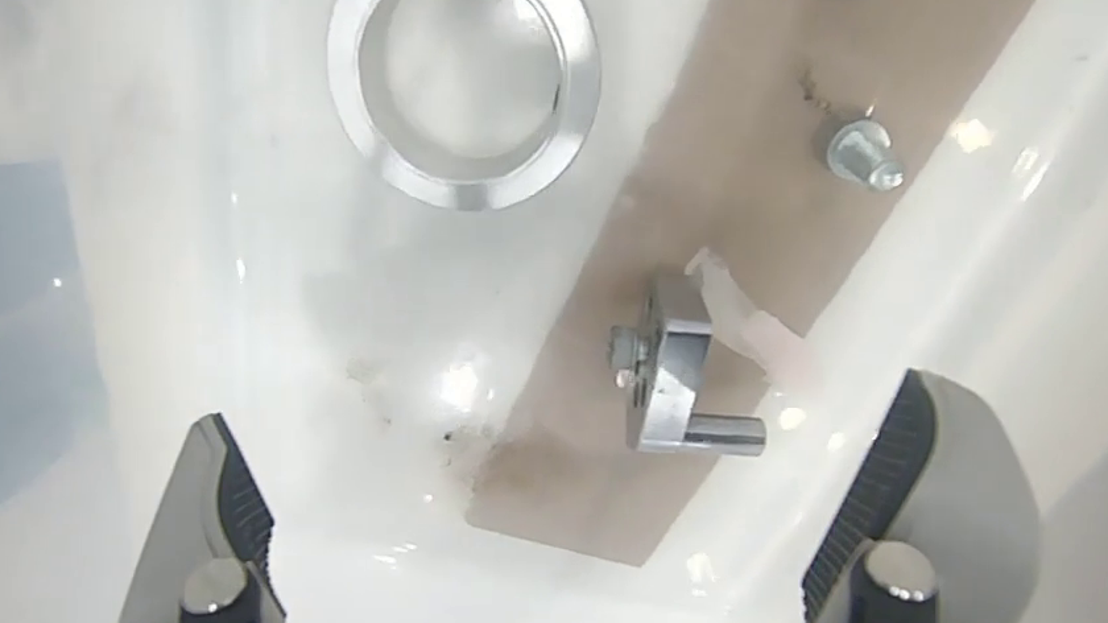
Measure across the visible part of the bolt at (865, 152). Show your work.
Physical size ≈ 1.6 cm
Endpoints: (834, 137), (904, 172)
Apparent size = √((904 − 834)² + (172 − 137)²) = 78 px
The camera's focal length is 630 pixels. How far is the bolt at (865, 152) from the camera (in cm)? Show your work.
Distance = focal length × physical size / apparent size = 630 × 1.6 / 78 = 12.9 cm
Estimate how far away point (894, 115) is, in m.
0.13
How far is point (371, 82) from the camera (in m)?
0.12
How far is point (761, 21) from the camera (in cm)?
12.1
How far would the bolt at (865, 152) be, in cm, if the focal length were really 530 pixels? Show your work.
Distance = focal length × physical size / apparent size = 530 × 1.6 / 78 = 10.9 cm
